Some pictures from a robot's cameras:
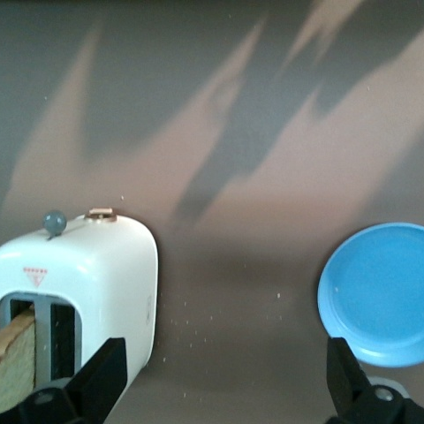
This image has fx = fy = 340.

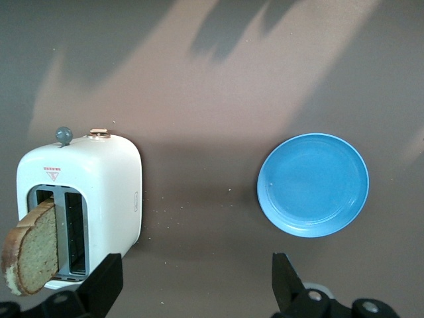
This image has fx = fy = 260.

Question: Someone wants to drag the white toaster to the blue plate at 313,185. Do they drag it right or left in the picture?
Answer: right

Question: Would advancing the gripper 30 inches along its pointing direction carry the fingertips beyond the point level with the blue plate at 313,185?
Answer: yes

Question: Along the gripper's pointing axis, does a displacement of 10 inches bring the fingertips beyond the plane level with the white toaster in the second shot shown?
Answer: yes

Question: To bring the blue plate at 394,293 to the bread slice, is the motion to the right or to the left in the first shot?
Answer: left

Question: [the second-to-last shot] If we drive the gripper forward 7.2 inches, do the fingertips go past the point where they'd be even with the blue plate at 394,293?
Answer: no

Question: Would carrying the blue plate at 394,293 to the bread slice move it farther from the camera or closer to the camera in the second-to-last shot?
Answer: closer

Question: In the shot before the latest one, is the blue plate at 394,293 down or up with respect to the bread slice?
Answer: up

